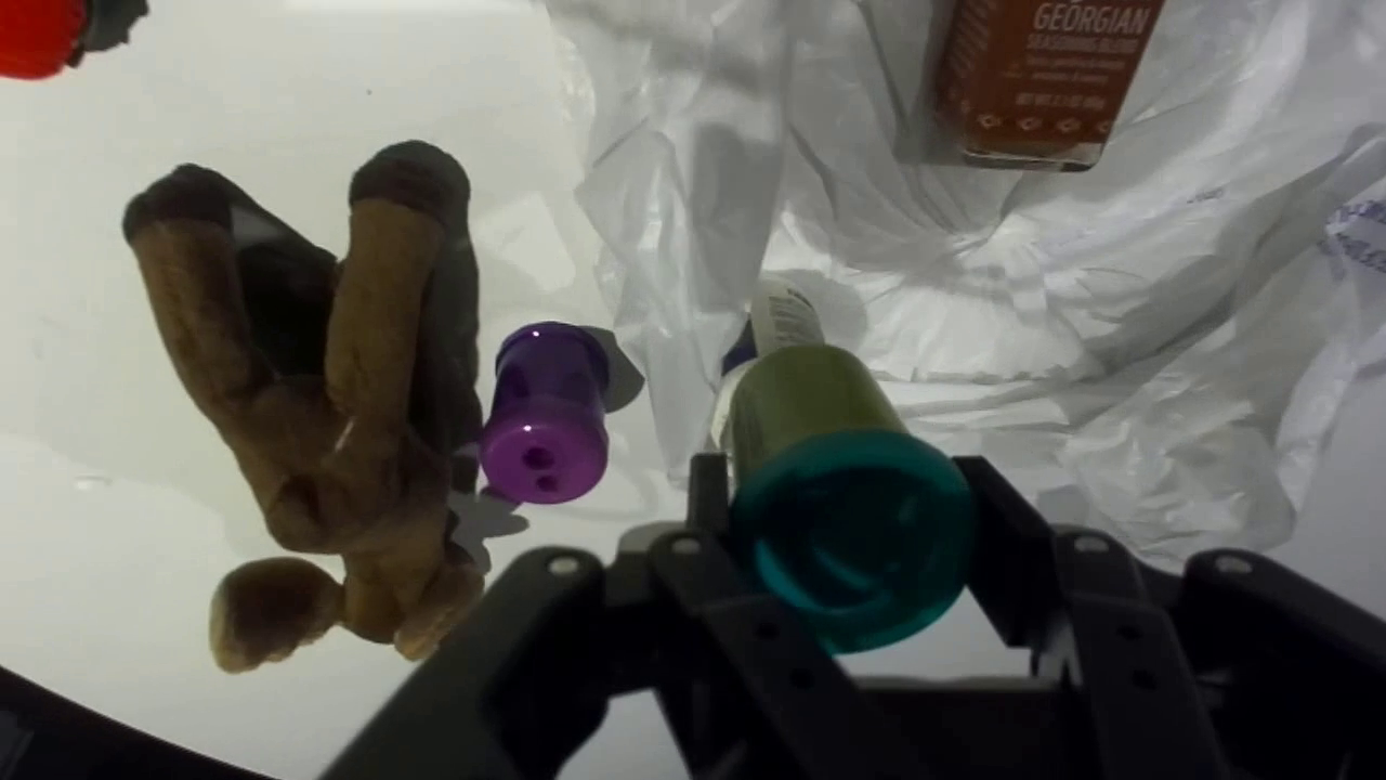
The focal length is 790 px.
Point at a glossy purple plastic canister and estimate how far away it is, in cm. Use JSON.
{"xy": [545, 416], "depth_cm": 27.2}
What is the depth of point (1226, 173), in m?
0.278
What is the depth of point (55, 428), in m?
0.335
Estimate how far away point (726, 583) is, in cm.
11.5
